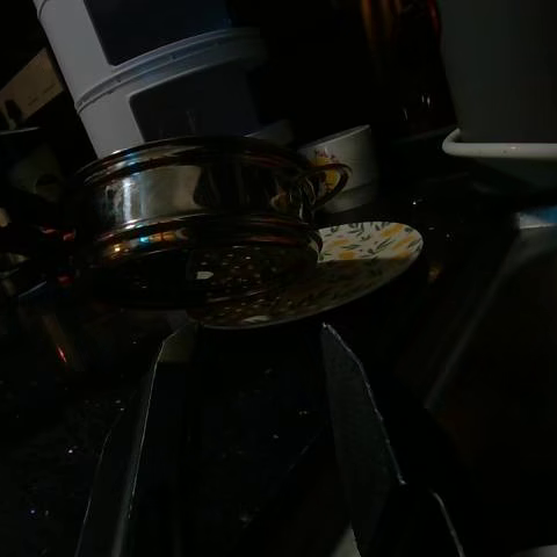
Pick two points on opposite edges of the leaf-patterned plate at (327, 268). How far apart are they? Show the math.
Physical span ≈ 17.2 cm
Opposite edges: (210, 327), (411, 227)
Apparent span = √((411 − 210)² + (327 − 227)²) = 225 px
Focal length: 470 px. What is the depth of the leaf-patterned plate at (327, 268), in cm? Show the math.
Distance from the camera = focal length × physical span / apparent span = 470 × 17.2 / 225 = 35.9 cm
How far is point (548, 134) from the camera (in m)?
0.343
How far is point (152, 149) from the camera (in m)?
0.239
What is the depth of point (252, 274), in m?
0.313
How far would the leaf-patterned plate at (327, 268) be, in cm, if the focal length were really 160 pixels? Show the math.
Distance from the camera = focal length × physical span / apparent span = 160 × 17.2 / 225 = 12.2 cm
